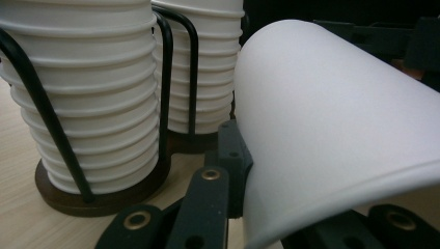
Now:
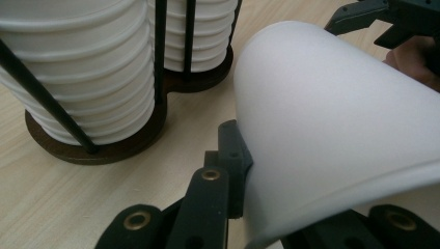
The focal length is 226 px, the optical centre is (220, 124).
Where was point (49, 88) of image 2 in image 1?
[61, 121]
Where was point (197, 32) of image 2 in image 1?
[200, 95]
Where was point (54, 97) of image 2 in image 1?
[64, 131]
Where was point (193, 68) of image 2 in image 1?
[198, 130]
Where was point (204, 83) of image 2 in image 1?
[208, 144]
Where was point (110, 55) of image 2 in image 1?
[119, 95]
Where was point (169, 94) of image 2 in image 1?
[173, 155]
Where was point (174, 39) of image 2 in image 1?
[181, 102]
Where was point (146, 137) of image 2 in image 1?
[145, 190]
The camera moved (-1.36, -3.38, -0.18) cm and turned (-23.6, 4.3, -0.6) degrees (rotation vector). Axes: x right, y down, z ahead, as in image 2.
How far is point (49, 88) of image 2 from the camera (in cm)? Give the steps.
Same point in image 1: (61, 121)
Lens distortion: small
Corrected for the turn = (61, 121) rotated by (23.6, -4.3, 0.6) degrees = (16, 16)
Parallax in y = 16 - 88 = -72 px
Pixels from centre = 16 - 124 = -108 px
Depth = (focal length × move down - pixels from centre × move ahead) / parallax = (226 × (-3.38) - (-108) × (-0.18)) / (-72) = (-763.88 - 19.44) / (-72) = -783.32 / (-72) = 10.9 cm
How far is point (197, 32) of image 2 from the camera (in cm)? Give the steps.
Same point in image 1: (200, 95)
Lens distortion: small
Corrected for the turn = (200, 95) rotated by (23.6, -4.3, 0.6) degrees = (179, -13)
Parallax in y = -13 - 32 = -45 px
Pixels from centre = -13 - 124 = -137 px
Depth = (focal length × move down - pixels from centre × move ahead) / parallax = (226 × (-3.38) - (-137) × (-0.18)) / (-45) = (-763.88 - 24.66) / (-45) = -788.54 / (-45) = 17.5 cm
